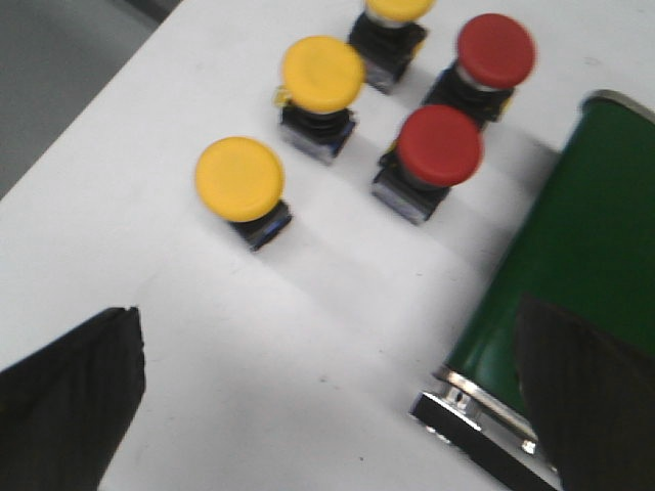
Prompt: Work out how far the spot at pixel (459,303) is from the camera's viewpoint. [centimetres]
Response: 28.0 centimeters.

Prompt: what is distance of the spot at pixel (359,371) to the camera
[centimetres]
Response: 26.8 centimeters.

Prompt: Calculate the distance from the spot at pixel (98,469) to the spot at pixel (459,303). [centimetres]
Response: 22.8 centimeters.

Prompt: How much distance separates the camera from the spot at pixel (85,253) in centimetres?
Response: 27.3 centimeters.

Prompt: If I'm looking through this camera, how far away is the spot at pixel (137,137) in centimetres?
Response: 29.1 centimeters.

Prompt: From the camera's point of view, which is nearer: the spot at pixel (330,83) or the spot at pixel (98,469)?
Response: The spot at pixel (98,469).

